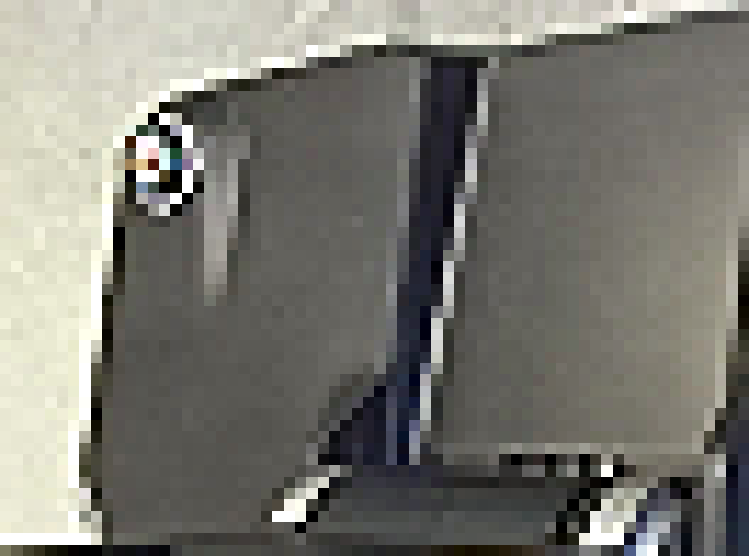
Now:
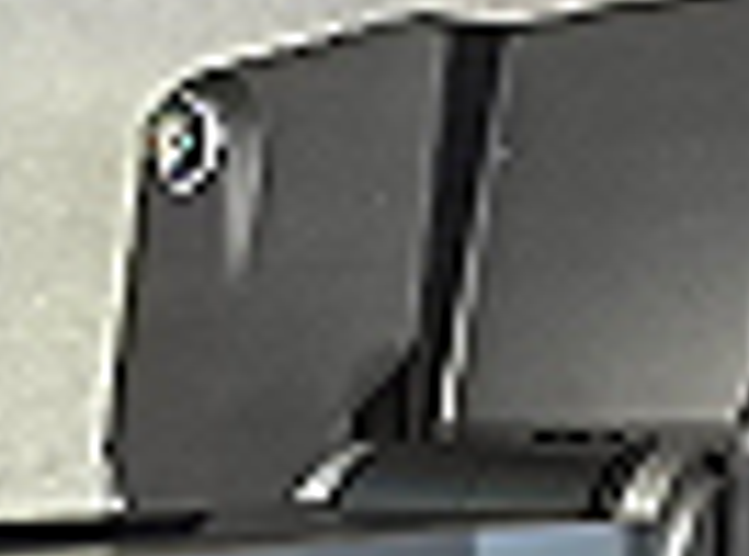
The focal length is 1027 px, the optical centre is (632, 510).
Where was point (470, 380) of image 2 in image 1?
[448, 400]
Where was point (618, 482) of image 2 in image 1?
[584, 510]
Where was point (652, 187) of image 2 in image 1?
[624, 214]
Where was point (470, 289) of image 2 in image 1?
[448, 311]
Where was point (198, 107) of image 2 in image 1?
[176, 130]
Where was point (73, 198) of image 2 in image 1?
[54, 215]
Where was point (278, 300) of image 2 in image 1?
[254, 323]
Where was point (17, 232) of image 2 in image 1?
out of view
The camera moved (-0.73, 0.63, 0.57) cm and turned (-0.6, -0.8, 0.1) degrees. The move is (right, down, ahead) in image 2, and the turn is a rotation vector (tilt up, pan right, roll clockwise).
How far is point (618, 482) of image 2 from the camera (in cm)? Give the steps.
In image 1: (584, 510)
Lens distortion: small
Corrected for the turn = (584, 510) rotated by (0.6, 0.8, -0.1) degrees = (598, 499)
Disparity in x = 598 - 618 = -20 px
Pixels from centre = 598 - 632 = -34 px
Depth = (focal length * move right - pixels from centre * move ahead) / disparity = (1027 * (-0.73) - (-34) * 0.57) / (-20) = (-749.71 - (-19.38)) / (-20) = -730.33 / (-20) = 36.5 cm
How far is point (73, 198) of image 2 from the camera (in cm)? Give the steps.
In image 1: (54, 215)
Lens distortion: small
Corrected for the turn = (54, 215) rotated by (0.6, 0.8, -0.1) degrees = (70, 207)
Disparity in y = 207 - 198 = 9 px, too small to triangulate
Estimated depth ~ 104.2 cm
